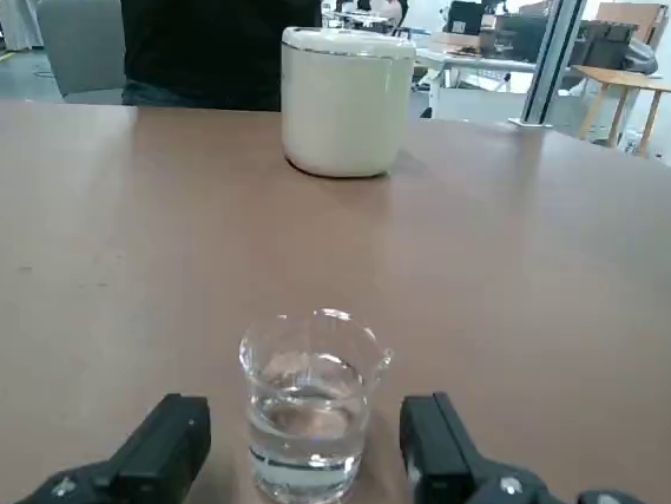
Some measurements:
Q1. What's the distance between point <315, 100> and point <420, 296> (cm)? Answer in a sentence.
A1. In the real scene, point <315, 100> and point <420, 296> are separated by 24.1 cm, point to point.

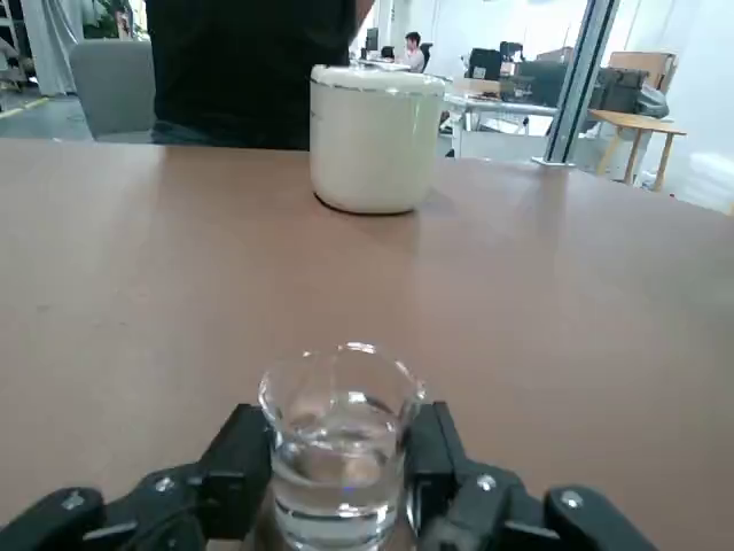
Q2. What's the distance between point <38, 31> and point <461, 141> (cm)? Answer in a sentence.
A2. In the real scene, point <38, 31> and point <461, 141> are separated by 591.4 cm, point to point.

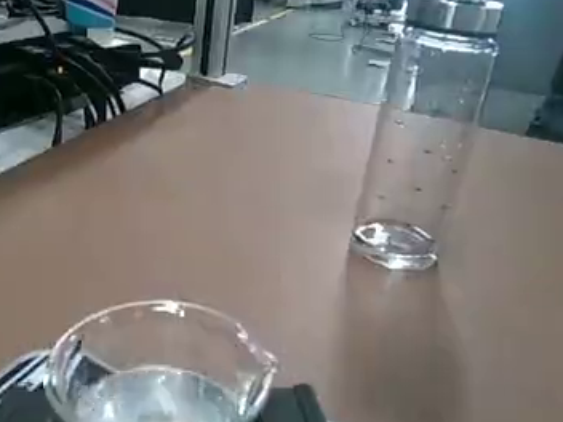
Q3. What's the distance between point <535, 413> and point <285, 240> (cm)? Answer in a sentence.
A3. In the real scene, point <535, 413> and point <285, 240> are separated by 18.4 cm, point to point.

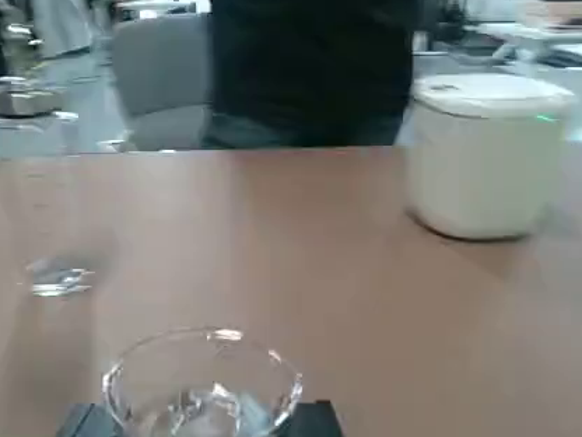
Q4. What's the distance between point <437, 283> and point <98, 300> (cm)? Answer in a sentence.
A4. In the real scene, point <437, 283> and point <98, 300> are separated by 28.6 cm, point to point.

